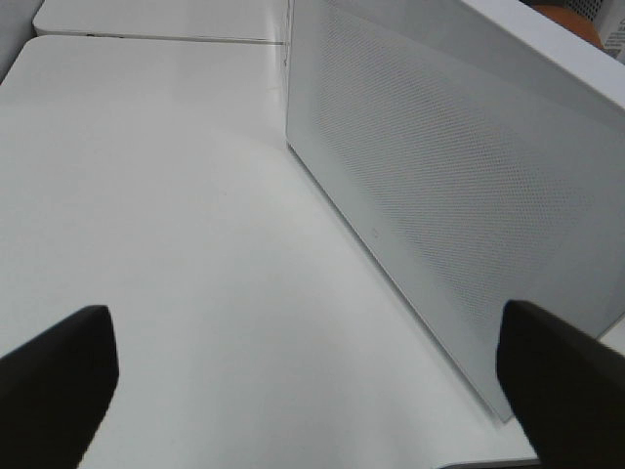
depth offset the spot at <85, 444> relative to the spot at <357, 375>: -0.27 metres.
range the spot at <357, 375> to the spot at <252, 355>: 0.08 metres.
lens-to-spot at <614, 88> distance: 0.21 metres.
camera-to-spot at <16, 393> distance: 0.08 metres.
